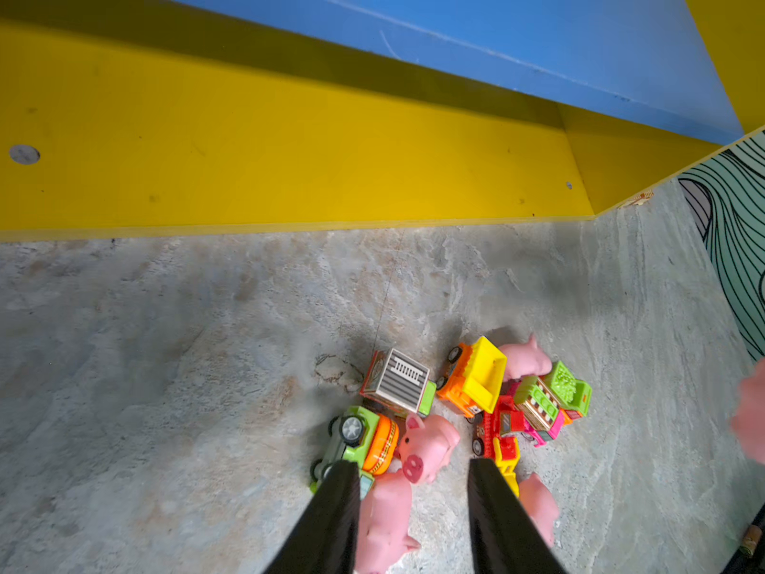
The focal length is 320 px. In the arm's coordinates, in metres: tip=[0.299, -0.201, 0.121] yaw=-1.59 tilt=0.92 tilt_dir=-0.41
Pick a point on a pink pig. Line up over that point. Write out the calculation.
Pink pig: pixel (430, 439)
Where the gripper would land: (330, 448)
Error right in the picture: about 0.053 m
Error up in the picture: about 0.004 m
Picture right, in the arm's axes = (cos(yaw), sin(yaw)) = (cos(-1.59), sin(-1.59)) = (-0.019, -1.000)
Picture up, in the arm's axes = (-sin(yaw), cos(yaw)) = (1.000, -0.019)
Move = error right * picture right + error up * picture up = 0.053 * (-0.019, -1.000) + 0.004 * (1.000, -0.019) = (0.003, -0.053) m
Target = tip + move = (0.299, -0.201) + (0.003, -0.053) = (0.302, -0.254) m
Length of the move = sqrt(0.003^2 + (-0.053)^2) = 0.053 m
Lined up to begin with (within 0.02 m)? 0.053 >= 0.02, so no
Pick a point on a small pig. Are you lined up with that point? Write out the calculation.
Small pig: pixel (386, 541)
Where the gripper would land: (330, 448)
Error right in the picture: about 0.031 m
Error up in the picture: about -0.042 m
Picture right, in the arm's axes = (cos(yaw), sin(yaw)) = (cos(-1.59), sin(-1.59)) = (-0.019, -1.000)
Picture up, in the arm's axes = (-sin(yaw), cos(yaw)) = (1.000, -0.019)
Move = error right * picture right + error up * picture up = 0.031 * (-0.019, -1.000) + (-0.042) * (1.000, -0.019) = (-0.043, -0.030) m
Target = tip + move = (0.299, -0.201) + (-0.043, -0.030) = (0.256, -0.231) m
Length of the move = sqrt((-0.043)^2 + (-0.030)^2) = 0.052 m
Lined up (within 0.02 m)? 0.052 >= 0.02, so no
